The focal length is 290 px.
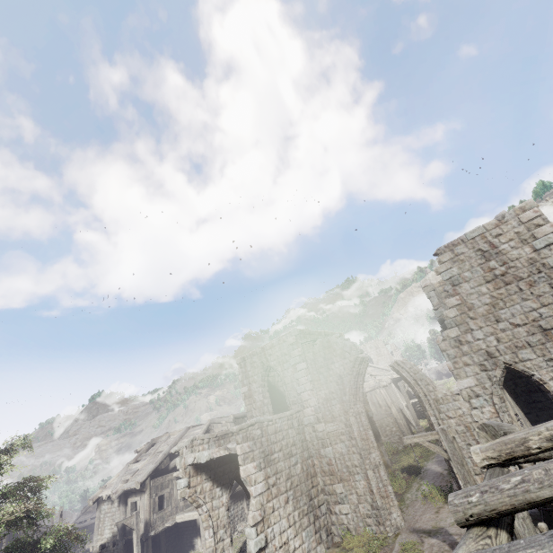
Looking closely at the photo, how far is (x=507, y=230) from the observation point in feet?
40.4

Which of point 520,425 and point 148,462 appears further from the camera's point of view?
point 148,462

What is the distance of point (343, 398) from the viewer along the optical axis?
51.2 ft

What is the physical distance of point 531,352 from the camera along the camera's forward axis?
1102cm

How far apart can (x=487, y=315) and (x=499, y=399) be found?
11.0 feet

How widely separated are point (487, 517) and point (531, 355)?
9745 mm

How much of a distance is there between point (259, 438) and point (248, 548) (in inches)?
154

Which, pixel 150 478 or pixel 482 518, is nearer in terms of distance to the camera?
pixel 482 518

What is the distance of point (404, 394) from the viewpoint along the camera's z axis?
24695 millimetres

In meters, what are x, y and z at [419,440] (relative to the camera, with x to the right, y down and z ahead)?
(4.48, 5.14, 8.85)

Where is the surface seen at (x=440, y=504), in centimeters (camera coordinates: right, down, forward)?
(788, 1101, 1356)

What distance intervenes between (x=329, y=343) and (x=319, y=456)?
19.8 ft

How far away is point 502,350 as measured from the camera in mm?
11596

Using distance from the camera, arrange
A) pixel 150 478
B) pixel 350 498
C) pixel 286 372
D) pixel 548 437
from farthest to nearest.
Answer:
pixel 150 478 > pixel 286 372 > pixel 350 498 > pixel 548 437

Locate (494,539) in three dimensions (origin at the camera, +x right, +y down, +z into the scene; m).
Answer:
(3.09, 3.73, 3.98)

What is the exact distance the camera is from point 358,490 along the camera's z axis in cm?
1414

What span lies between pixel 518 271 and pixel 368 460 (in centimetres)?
1104

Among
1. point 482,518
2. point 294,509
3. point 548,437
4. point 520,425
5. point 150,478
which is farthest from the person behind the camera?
point 150,478

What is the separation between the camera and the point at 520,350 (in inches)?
443

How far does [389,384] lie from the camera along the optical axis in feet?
95.2

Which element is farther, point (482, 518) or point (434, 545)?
point (434, 545)

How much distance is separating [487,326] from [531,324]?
1.46 metres

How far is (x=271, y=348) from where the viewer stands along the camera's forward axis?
19167 mm
